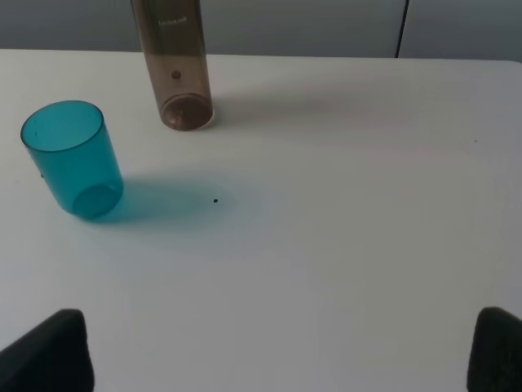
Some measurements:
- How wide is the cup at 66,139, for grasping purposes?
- About 2.5 in
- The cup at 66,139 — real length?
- About 4.3 in
